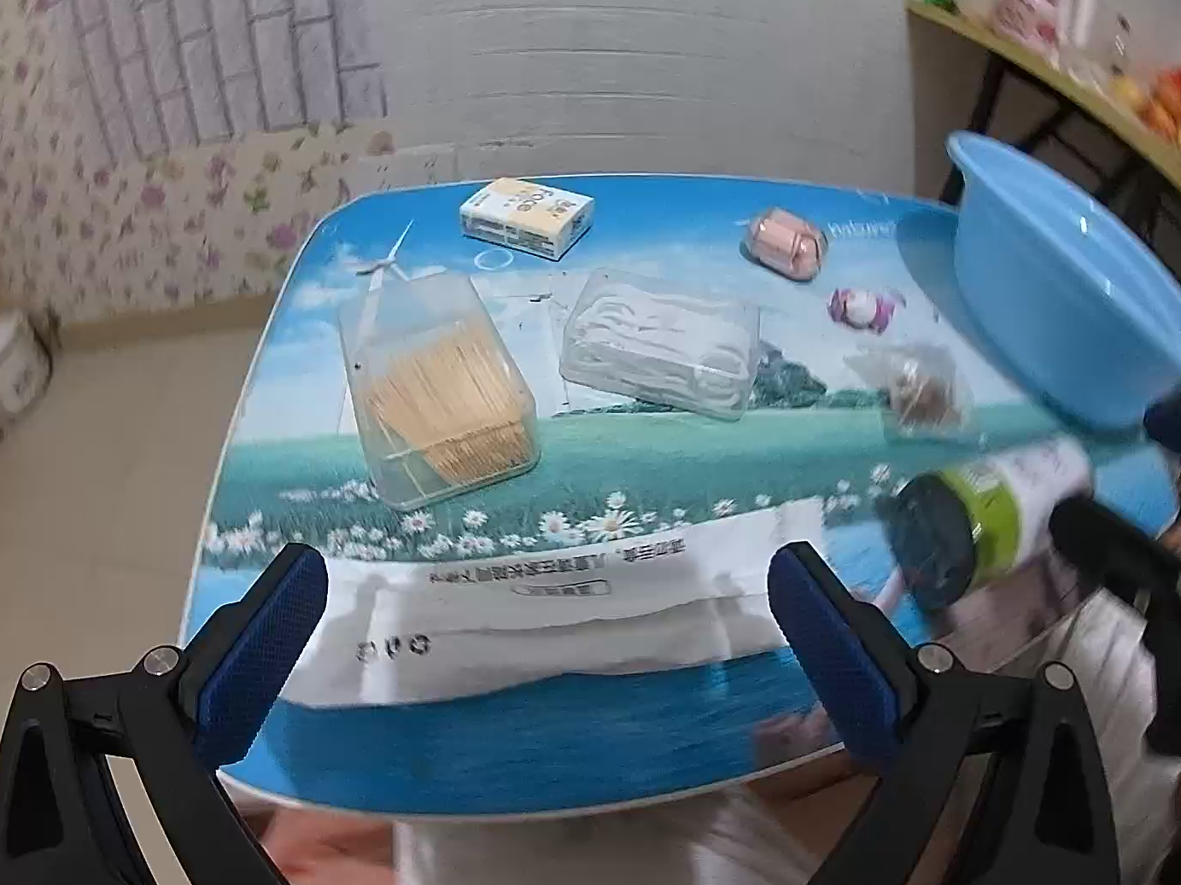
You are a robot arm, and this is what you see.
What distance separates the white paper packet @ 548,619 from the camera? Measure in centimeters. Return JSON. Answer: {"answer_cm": 15.0}
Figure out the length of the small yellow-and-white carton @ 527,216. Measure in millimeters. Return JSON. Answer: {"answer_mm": 69}
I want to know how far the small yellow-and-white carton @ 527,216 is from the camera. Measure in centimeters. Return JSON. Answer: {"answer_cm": 27.1}
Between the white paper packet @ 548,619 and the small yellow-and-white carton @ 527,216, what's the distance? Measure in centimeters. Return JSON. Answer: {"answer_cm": 20.4}
